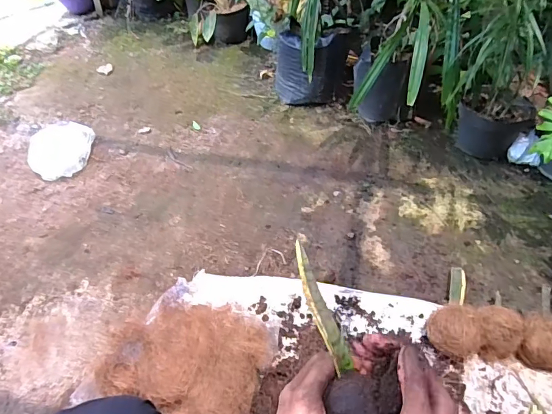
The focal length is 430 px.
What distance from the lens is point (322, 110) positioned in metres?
1.56

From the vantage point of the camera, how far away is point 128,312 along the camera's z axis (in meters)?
1.01

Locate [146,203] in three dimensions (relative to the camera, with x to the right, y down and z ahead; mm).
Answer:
(-376, -10, 1267)

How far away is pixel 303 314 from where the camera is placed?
0.98 metres

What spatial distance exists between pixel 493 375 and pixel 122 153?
4.029ft

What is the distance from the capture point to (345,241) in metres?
1.11

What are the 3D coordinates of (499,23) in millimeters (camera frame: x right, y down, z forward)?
(557, -456, 1027)

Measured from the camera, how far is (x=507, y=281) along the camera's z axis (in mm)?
994

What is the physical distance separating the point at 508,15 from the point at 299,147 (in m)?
0.69

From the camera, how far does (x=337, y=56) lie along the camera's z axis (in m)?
1.53

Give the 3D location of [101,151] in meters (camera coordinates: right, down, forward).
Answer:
(-0.573, -0.184, 1.440)

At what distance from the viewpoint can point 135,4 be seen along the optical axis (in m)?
2.09

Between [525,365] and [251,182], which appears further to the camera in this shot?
[251,182]

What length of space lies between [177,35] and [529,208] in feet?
5.57

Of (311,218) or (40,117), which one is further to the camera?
(40,117)

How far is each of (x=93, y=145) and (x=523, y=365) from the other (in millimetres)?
1369

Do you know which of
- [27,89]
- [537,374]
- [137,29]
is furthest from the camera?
[137,29]

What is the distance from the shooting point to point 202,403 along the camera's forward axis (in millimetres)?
787

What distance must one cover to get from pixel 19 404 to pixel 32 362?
93mm

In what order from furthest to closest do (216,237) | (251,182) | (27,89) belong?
(27,89)
(251,182)
(216,237)

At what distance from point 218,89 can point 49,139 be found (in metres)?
0.62

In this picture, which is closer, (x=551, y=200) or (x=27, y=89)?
(x=551, y=200)

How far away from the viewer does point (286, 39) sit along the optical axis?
1.50 meters
